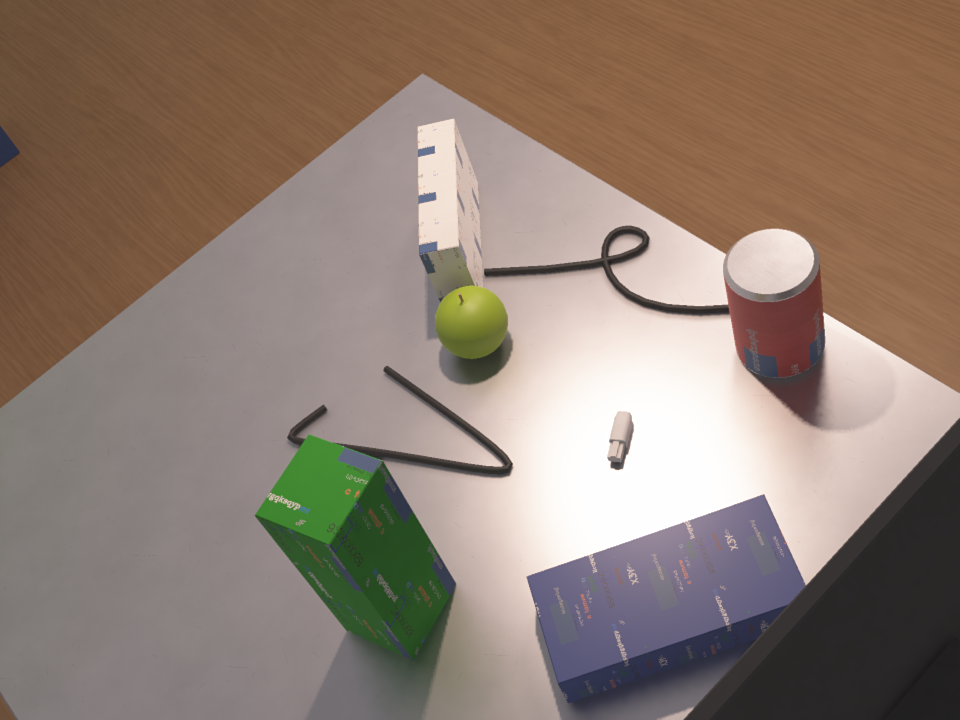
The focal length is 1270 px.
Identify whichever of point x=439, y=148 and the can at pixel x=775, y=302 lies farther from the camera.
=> point x=439, y=148
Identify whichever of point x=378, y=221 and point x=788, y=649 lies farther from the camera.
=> point x=378, y=221
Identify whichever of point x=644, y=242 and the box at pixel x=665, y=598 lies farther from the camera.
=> point x=644, y=242
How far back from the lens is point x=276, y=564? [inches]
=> ~42.2 inches
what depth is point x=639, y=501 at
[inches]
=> ~40.1 inches
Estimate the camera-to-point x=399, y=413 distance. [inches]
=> ~44.7 inches
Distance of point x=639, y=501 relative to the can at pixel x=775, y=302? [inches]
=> ~7.5 inches
